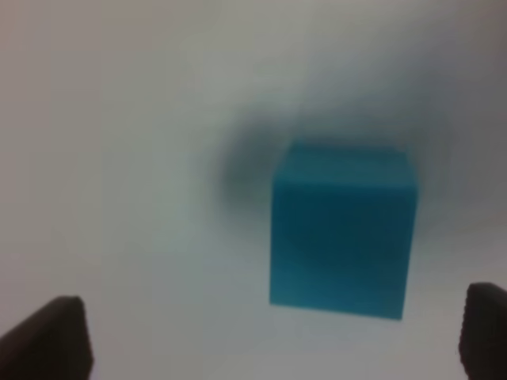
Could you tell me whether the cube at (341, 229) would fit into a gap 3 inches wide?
yes
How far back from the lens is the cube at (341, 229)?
134 millimeters
